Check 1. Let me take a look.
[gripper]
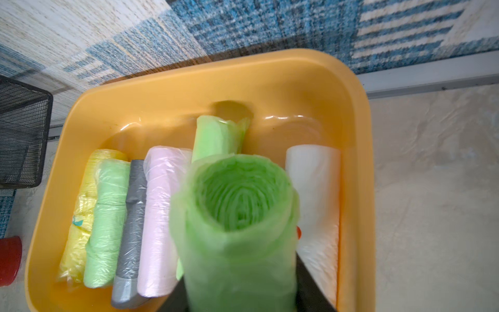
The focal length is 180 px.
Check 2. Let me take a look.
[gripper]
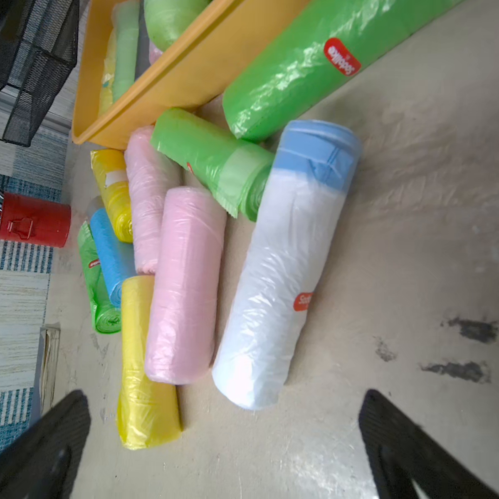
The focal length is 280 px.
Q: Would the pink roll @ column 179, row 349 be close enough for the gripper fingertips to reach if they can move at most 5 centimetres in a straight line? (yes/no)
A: No
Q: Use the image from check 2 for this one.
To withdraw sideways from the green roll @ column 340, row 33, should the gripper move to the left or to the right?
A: left
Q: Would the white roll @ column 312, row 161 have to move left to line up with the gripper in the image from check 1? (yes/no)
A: Yes
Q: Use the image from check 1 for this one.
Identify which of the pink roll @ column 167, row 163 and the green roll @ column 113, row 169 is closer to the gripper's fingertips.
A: pink roll
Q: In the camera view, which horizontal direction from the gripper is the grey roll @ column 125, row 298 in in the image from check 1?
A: left
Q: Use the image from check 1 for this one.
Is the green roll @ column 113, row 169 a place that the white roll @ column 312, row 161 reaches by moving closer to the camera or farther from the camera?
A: farther
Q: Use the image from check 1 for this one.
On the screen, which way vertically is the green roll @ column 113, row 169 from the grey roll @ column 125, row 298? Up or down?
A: up
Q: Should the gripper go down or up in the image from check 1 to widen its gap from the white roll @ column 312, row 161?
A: down
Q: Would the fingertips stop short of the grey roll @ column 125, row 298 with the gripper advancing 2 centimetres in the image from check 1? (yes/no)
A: Yes
